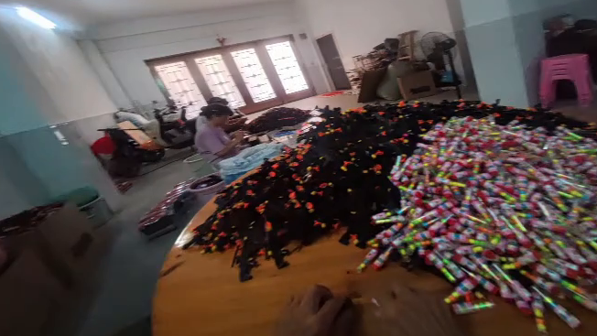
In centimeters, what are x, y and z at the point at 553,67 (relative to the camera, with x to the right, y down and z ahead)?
(230.0, -116.2, 214.2)

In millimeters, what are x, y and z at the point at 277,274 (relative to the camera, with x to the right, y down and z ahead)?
(-32, 242, 598)

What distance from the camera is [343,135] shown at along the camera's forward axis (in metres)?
0.663

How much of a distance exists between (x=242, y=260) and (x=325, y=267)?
0.581 ft

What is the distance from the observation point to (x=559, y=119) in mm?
611

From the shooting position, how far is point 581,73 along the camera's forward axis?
6.447 feet

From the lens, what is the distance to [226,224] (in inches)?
30.18

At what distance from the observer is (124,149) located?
622.6cm

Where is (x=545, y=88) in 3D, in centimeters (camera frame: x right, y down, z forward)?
(236.2, -96.3, 234.3)

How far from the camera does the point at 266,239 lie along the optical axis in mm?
674

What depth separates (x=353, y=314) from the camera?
0.462 meters

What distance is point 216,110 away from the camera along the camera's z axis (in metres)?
2.600

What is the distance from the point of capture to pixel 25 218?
8.102 feet
